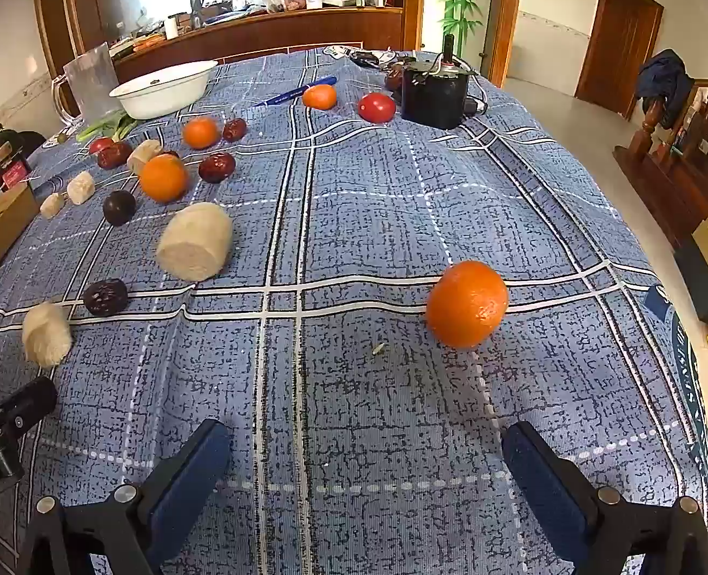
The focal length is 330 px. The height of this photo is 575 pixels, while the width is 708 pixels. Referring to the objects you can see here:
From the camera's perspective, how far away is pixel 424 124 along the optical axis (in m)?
0.264

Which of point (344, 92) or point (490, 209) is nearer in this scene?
point (490, 209)

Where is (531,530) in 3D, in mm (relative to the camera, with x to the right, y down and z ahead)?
(60, 80, 78)

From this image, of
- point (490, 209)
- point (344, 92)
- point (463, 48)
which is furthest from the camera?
point (463, 48)

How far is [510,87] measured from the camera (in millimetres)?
2833

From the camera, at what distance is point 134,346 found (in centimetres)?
13.3

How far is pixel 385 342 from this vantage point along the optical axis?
12.9 centimetres

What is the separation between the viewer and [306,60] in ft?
1.437

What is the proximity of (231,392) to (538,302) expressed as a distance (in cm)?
13.8

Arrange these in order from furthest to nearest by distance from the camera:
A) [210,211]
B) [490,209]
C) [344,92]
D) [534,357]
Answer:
[344,92] → [490,209] → [210,211] → [534,357]

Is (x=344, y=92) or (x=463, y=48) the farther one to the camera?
(x=463, y=48)

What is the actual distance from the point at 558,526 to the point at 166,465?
105 mm

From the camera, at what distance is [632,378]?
0.099 m

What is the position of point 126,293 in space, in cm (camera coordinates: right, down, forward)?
(-12.1, 0.0, 14.7)

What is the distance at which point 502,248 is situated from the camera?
16.3 centimetres

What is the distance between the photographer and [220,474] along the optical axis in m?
0.089

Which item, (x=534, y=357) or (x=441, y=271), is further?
(x=441, y=271)

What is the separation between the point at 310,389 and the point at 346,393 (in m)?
0.014

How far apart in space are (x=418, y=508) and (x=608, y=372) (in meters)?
0.095

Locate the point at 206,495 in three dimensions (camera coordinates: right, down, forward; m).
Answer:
(-0.045, 0.060, 0.077)

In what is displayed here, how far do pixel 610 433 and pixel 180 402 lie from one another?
16.9 cm

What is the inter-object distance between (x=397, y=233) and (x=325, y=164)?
8.9cm

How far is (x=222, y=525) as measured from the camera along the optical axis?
8.6 centimetres
